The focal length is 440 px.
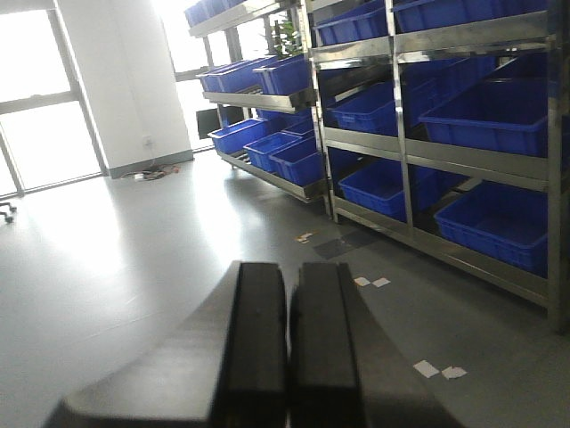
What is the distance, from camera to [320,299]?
0.309ft

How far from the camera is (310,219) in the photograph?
269.0 cm

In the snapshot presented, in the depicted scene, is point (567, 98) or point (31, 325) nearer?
point (567, 98)

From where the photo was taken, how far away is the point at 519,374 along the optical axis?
1303 millimetres

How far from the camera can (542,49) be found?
46.96 inches

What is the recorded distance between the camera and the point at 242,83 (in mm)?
3422

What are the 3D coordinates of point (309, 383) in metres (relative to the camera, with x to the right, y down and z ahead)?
(0.006, 0.031, 0.072)

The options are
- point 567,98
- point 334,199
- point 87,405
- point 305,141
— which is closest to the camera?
point 87,405

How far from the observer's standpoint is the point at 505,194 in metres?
1.801

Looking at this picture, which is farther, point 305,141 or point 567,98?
point 305,141

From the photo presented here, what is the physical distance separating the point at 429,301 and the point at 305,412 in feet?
5.824

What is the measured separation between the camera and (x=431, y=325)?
157.4 cm

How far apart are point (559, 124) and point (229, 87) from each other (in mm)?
2537

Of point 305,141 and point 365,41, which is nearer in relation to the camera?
point 365,41

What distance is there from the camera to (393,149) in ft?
6.244

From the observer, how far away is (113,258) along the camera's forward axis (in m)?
2.659

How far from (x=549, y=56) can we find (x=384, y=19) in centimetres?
70.1

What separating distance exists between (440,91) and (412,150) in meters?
0.512

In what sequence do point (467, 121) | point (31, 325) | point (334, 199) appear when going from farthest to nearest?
point (334, 199) > point (31, 325) > point (467, 121)

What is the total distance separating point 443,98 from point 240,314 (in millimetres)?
2245

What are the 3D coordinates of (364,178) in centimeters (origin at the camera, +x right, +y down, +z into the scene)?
(48.6, -8.4, 238.0)

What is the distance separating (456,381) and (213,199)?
2.415m

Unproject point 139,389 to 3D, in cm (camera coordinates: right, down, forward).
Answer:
(-2.0, 2.9, 6.6)
